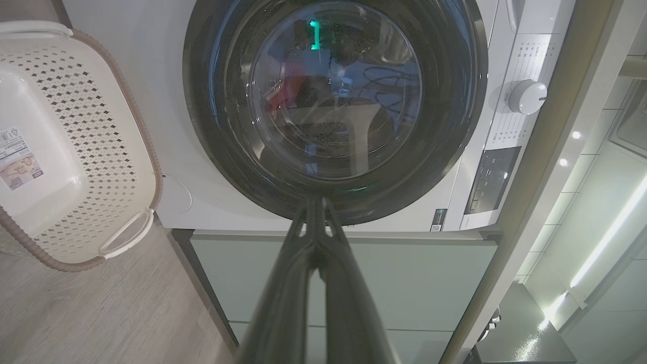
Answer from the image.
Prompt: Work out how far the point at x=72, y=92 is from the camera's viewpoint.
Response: ~0.383 metres

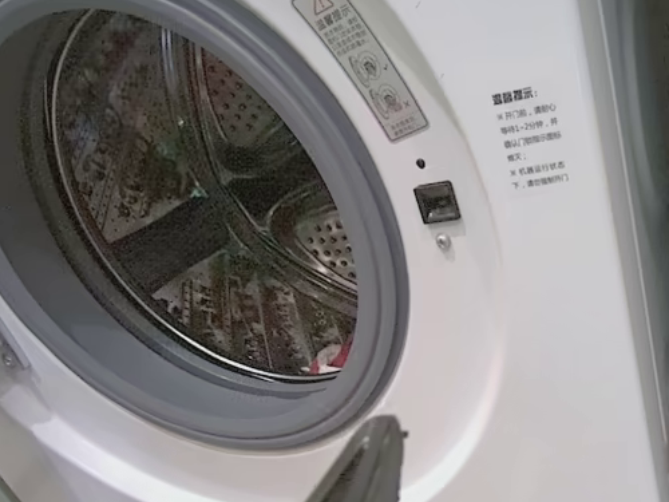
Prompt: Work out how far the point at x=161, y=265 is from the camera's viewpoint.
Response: ~0.716 metres

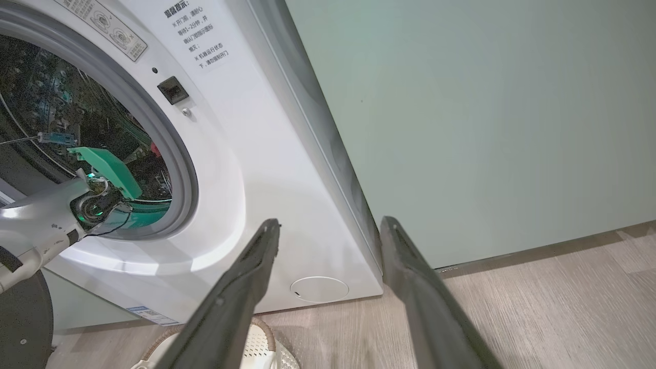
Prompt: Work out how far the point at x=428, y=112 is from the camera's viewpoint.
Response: ~0.244 metres

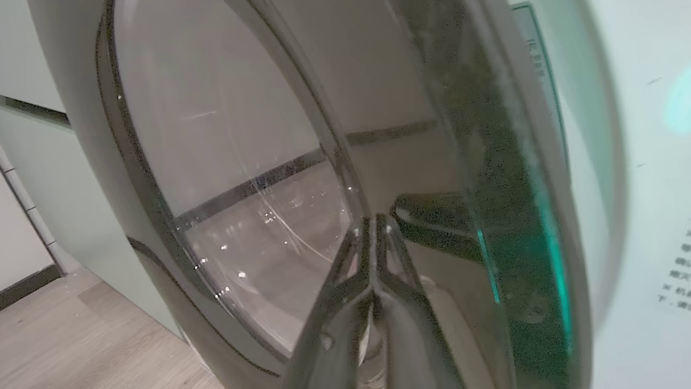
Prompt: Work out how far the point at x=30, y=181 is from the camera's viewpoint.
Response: ~0.819 metres

